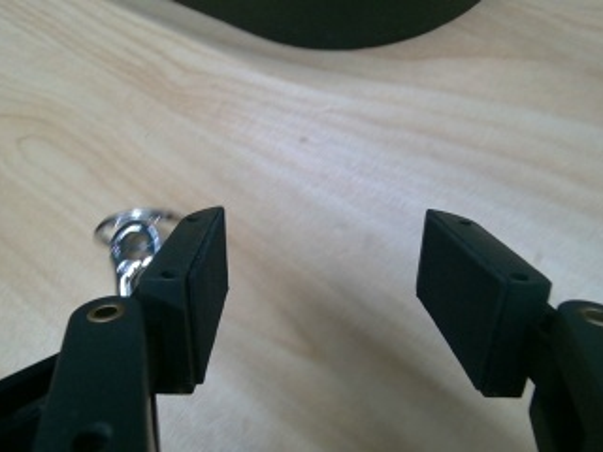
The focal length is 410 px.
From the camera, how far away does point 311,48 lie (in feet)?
0.55

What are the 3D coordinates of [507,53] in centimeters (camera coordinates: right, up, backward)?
(7.8, 6.5, -15.6)

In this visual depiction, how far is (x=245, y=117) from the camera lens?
0.16m

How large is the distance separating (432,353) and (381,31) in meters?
0.12

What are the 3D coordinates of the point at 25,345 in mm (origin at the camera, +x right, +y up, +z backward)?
(-94, -41, -136)

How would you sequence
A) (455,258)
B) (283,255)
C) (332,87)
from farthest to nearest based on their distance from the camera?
1. (332,87)
2. (283,255)
3. (455,258)

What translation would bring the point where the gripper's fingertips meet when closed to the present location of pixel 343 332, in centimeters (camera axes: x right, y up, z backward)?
(0.8, -2.6, -1.4)

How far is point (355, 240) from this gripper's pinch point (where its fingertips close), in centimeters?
2.7

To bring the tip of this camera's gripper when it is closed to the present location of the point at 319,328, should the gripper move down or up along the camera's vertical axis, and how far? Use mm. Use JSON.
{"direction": "down", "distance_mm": 25}

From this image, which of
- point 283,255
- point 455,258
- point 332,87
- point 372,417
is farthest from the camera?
point 332,87

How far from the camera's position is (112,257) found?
5.54 inches

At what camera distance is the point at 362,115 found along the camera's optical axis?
0.15 meters

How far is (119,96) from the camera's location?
0.17m

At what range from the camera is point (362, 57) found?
16.3cm

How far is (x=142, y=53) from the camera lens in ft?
0.58

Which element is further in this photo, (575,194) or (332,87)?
(332,87)

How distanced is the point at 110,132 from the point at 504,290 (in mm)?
154

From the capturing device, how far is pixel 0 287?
0.476 ft

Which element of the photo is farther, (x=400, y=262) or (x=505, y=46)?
(x=505, y=46)

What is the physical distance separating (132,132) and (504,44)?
149mm

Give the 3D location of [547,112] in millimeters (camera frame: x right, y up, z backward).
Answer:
(86, 40, -145)

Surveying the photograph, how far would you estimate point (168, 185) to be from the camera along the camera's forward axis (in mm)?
152

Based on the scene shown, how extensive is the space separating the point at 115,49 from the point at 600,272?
204 millimetres

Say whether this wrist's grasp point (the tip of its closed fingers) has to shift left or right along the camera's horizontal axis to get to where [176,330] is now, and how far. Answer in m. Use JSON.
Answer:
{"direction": "left", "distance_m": 0.028}

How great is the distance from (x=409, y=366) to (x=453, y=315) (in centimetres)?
4.0

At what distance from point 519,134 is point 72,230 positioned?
164 millimetres
